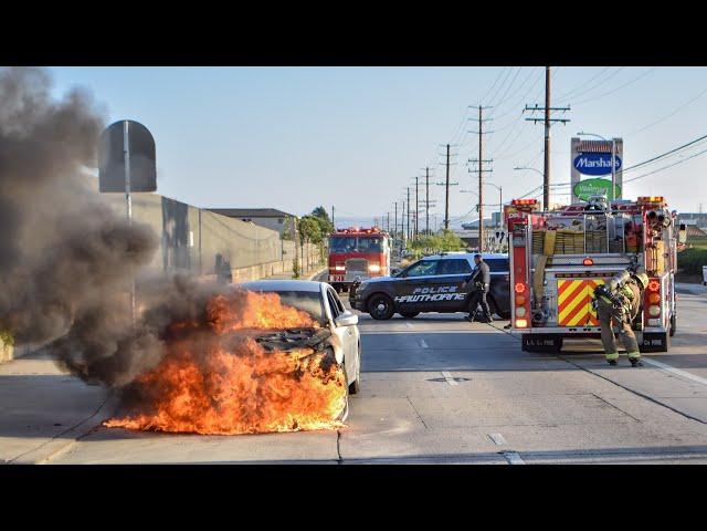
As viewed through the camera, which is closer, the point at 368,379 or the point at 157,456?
the point at 157,456

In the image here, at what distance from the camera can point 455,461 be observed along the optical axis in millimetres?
8703

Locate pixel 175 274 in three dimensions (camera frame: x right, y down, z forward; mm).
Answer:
(-2065, 109, 11141)

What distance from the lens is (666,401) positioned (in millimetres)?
12062

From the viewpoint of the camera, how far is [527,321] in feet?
56.2

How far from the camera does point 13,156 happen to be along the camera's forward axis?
8734 mm

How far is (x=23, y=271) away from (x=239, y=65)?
3522 mm

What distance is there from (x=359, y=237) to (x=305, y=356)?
102ft

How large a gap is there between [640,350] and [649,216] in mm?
2406

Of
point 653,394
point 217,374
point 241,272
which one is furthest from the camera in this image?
point 241,272

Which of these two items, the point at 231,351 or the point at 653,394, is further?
the point at 653,394

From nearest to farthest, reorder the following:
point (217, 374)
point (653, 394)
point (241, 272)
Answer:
1. point (217, 374)
2. point (653, 394)
3. point (241, 272)

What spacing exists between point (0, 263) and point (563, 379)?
8.62 m

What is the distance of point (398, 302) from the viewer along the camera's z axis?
87.6 ft

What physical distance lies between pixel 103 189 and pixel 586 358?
376 inches

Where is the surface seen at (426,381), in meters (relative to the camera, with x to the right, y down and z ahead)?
(1.09, 1.72, 14.34)

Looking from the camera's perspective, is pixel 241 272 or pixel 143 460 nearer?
pixel 143 460

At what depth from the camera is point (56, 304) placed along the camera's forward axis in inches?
372

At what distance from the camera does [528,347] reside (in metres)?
17.6

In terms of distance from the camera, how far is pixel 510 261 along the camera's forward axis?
17453mm

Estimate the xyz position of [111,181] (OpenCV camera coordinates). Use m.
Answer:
(-2.85, -0.98, 11.33)

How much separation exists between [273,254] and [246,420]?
5910cm

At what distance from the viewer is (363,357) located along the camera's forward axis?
17.5 metres
